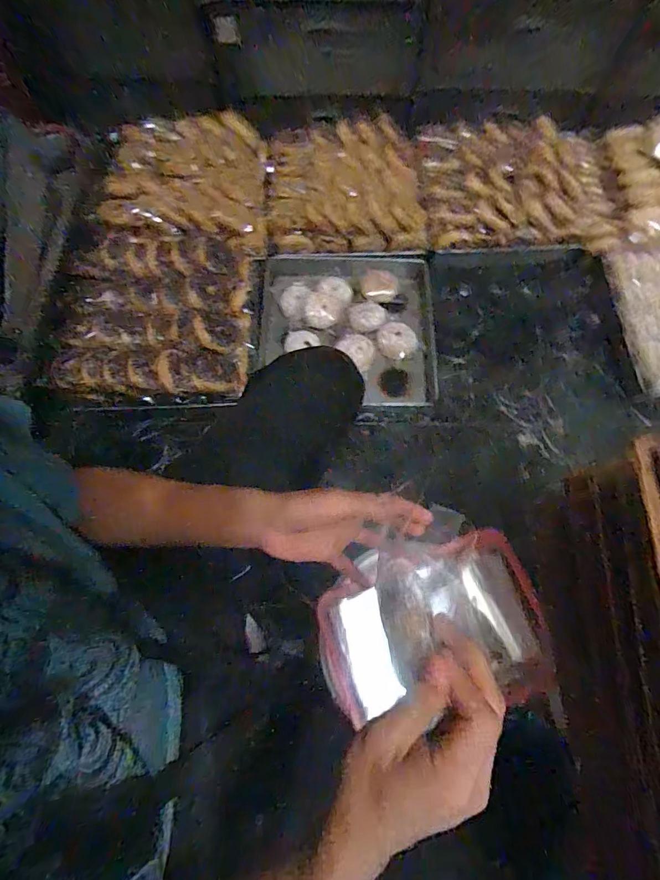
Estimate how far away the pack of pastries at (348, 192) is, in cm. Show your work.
Opposite edges: (266, 214), (427, 214)
Physical size ≈ 41.9 cm
Size in pixels = 427 - 266 = 161 px
Focal length ≈ 430 px
Distance from the camera = focal length × physical size / size in pixels = 430 × 41.9 / 161 = 111.9 cm
